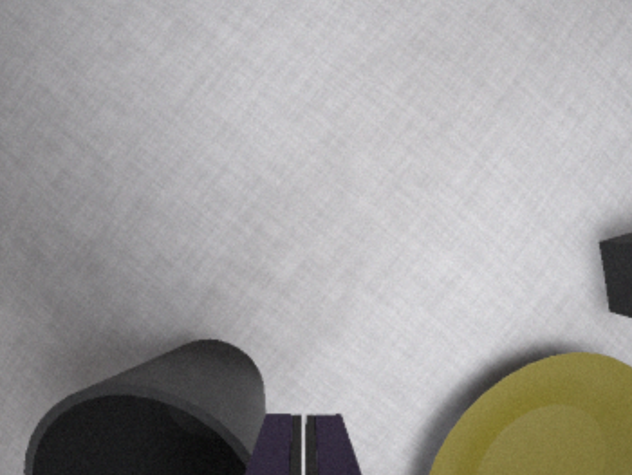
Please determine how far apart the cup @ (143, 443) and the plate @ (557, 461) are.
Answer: 21.1 cm.
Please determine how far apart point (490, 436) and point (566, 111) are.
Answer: 17.0 cm.
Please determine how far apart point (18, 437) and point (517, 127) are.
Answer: 31.3 cm.
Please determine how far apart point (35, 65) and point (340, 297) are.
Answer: 20.1 cm.
